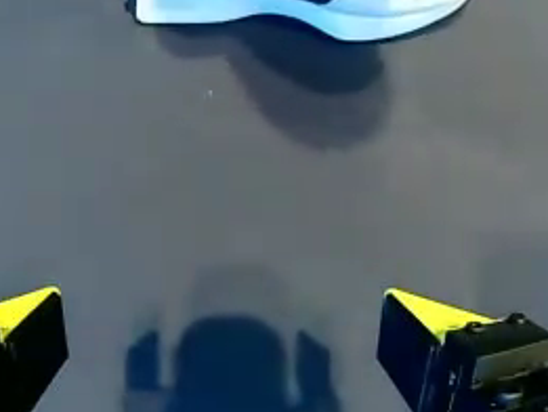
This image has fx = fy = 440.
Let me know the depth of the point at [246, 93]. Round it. 30 cm
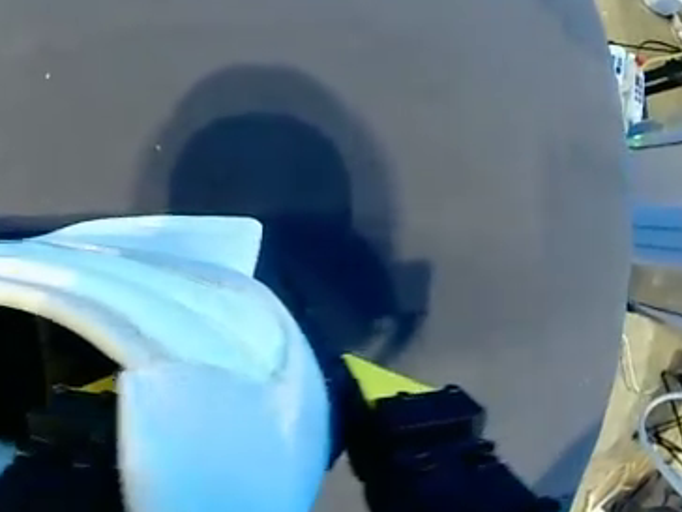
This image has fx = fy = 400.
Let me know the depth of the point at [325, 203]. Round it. 15 cm
